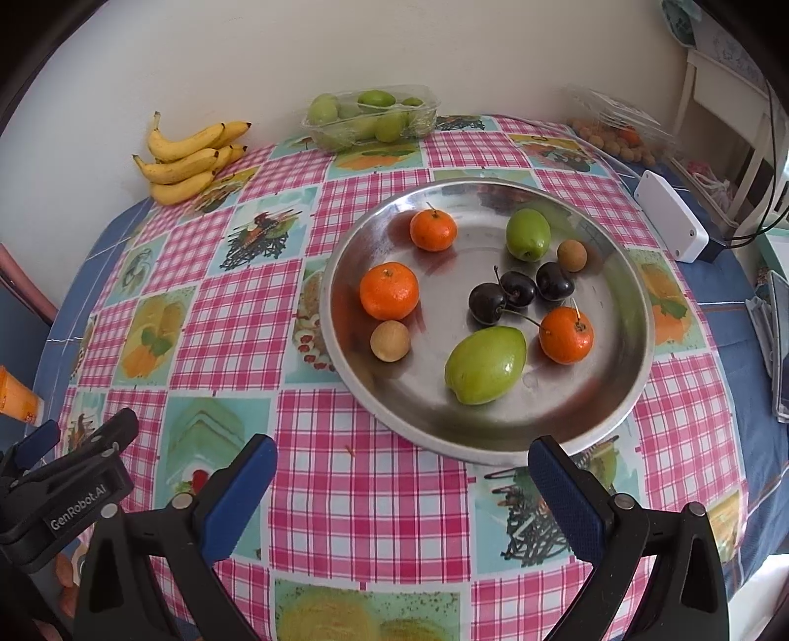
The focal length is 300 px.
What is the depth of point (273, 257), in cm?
26.5
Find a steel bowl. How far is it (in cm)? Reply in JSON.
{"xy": [576, 404], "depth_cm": 16.9}
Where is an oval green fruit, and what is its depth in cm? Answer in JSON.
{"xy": [486, 364], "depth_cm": 15.7}
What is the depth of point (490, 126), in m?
0.359
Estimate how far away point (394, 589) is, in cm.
13.3
